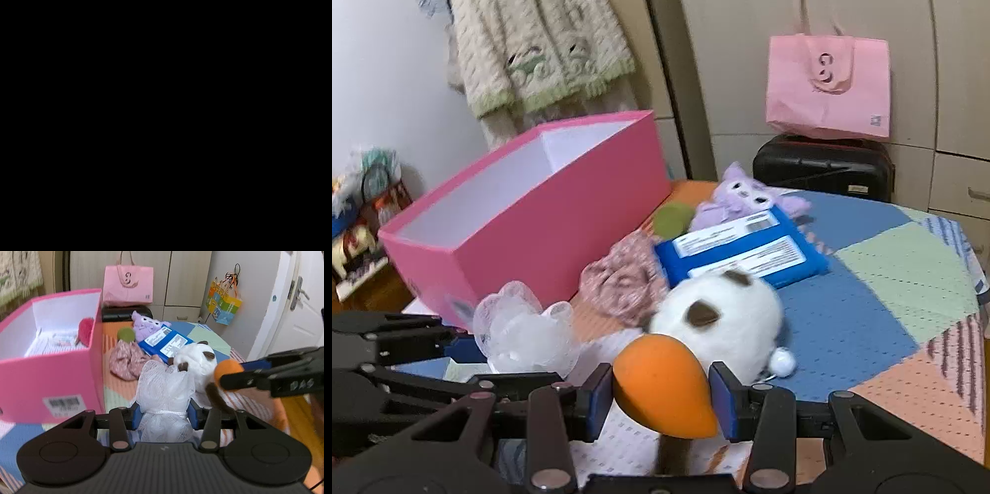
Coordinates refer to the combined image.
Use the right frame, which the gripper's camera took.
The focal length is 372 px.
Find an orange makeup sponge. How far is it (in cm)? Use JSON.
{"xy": [664, 384], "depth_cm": 13.1}
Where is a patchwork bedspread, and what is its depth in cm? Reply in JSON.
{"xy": [904, 292], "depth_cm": 25.0}
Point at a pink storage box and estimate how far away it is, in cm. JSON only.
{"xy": [547, 223], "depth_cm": 29.3}
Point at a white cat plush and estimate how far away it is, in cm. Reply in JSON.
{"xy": [718, 320], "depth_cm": 19.3}
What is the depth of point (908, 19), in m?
0.570
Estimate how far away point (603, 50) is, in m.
1.001
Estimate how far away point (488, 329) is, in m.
0.196
